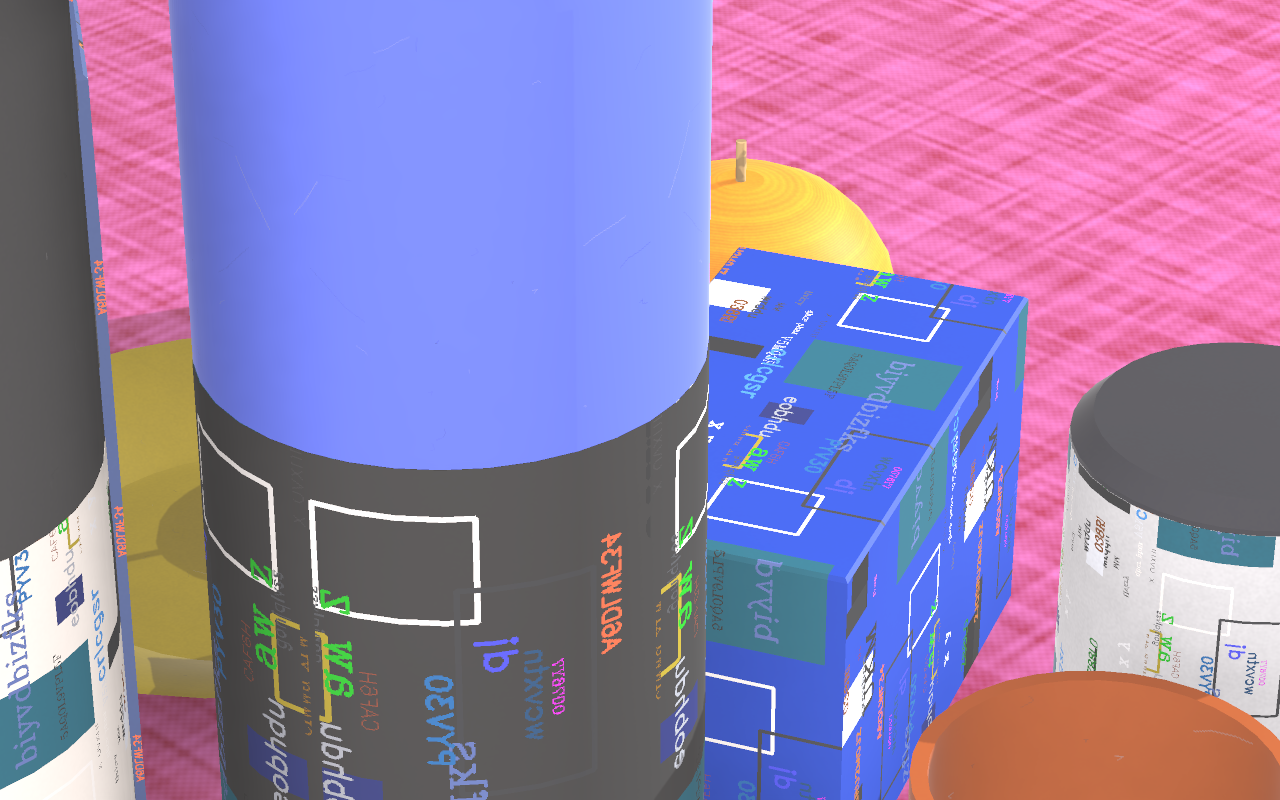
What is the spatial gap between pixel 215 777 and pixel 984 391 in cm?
18.3

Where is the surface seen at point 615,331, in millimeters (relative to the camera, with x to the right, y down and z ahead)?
(-4, -11, 584)

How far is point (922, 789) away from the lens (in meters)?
0.615

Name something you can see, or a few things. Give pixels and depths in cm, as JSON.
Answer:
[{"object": "box", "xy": [850, 517], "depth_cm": 71.9}]

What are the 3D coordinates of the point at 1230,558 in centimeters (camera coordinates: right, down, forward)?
(10.4, 2.8, 64.3)

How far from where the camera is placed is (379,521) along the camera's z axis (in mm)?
591

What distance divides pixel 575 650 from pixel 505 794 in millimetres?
29

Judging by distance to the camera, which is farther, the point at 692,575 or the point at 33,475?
the point at 692,575

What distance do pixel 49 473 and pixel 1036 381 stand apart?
1.350ft

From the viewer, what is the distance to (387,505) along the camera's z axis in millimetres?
589

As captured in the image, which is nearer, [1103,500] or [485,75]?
[485,75]

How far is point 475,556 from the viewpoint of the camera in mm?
593

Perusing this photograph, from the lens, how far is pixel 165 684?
0.777 metres

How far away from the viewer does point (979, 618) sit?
2.664ft

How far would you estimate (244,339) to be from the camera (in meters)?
0.589

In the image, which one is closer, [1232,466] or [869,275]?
[1232,466]

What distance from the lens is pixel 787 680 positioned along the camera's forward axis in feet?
2.346
